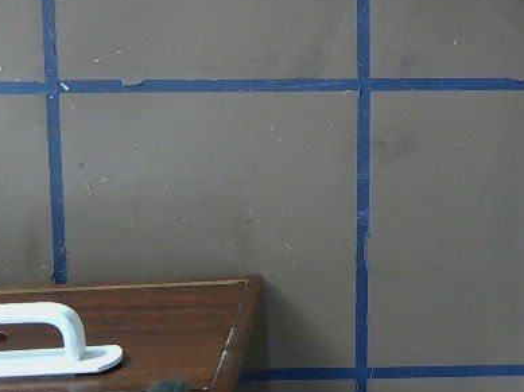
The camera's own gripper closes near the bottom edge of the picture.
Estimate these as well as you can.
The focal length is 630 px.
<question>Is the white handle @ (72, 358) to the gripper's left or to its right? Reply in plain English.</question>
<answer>Left, judging by the image.</answer>
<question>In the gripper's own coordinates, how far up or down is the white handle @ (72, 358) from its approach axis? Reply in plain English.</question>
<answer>It's 86 millimeters down in the gripper's frame.</answer>
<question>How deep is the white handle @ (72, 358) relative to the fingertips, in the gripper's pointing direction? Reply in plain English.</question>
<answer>Around 212 millimeters forward.</answer>
